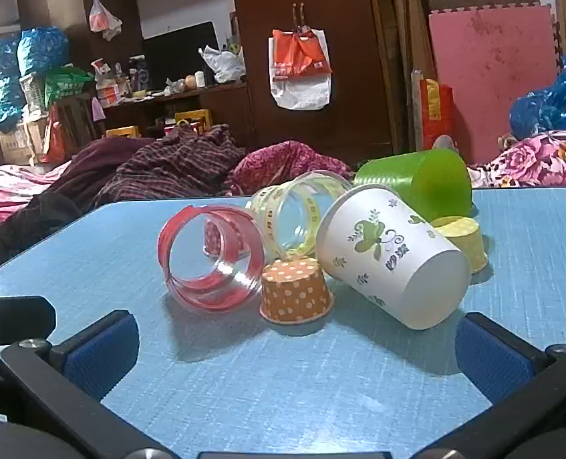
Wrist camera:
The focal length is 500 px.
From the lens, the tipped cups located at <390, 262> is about 0.25 m away.
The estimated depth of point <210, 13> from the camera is 3.02 m.
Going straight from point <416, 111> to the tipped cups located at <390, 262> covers 2.36 m.
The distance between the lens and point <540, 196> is 0.40 m.
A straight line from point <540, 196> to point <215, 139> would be 1.22 m long.
